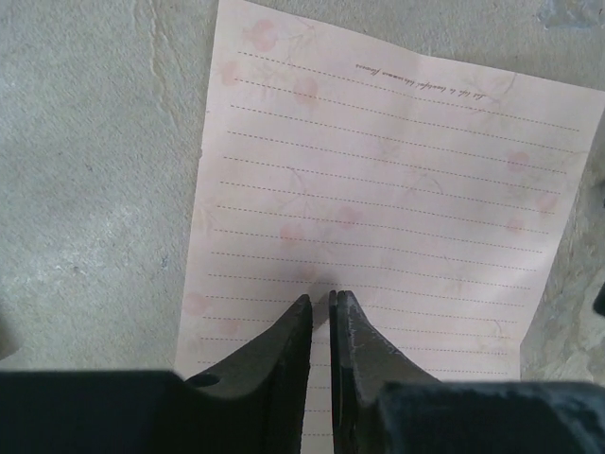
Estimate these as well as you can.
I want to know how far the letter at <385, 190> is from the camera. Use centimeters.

14.9 centimeters

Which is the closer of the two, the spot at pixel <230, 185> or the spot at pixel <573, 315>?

The spot at pixel <230, 185>

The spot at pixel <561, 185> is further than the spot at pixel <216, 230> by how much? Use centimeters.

2.3 centimeters

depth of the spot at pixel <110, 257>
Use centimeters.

13.6 centimeters

